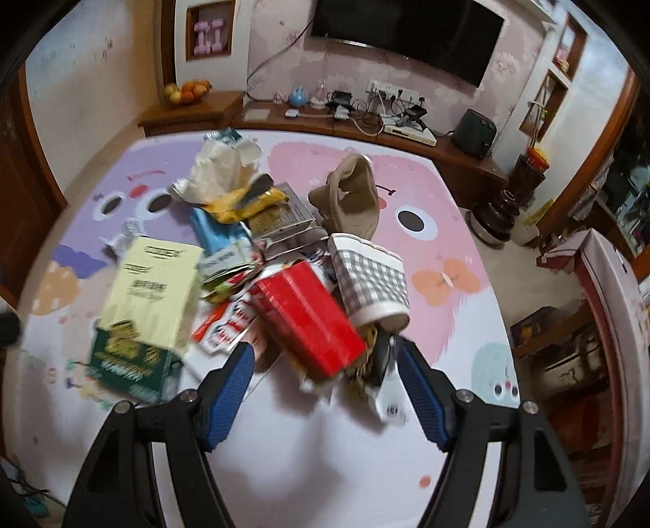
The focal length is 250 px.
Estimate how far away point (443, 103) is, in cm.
119.7
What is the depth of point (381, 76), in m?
1.093
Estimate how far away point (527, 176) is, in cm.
117.3
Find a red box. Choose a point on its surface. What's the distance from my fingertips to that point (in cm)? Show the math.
Where the fingertips would meet: at (328, 346), depth ≈ 12.9 cm
Red box: at (309, 321), depth ≈ 15.5 cm
Forward = object depth - fingertip depth = 15.5 - 12.9 = 2.6 cm
Right of the fingertips ≈ -1.2 cm
Down from the fingertips ≈ -0.9 cm
Distance = √(forward² + right² + down²) = √(2.6² + (-1.2)² + (-0.9)²) = 3.0 cm
